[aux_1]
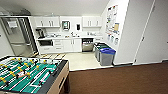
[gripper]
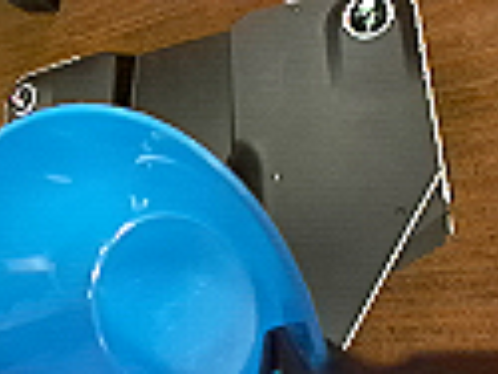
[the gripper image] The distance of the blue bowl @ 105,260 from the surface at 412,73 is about 0.382 m.
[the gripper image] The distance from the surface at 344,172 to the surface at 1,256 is 0.337 m.
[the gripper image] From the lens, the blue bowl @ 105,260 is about 0.185 m away.
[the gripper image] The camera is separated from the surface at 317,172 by 0.421 m.
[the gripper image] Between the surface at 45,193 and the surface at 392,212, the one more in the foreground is the surface at 45,193.
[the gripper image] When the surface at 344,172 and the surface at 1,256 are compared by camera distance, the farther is the surface at 344,172.
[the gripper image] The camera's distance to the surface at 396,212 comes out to 0.384 m.
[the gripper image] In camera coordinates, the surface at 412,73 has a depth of 0.412 m.
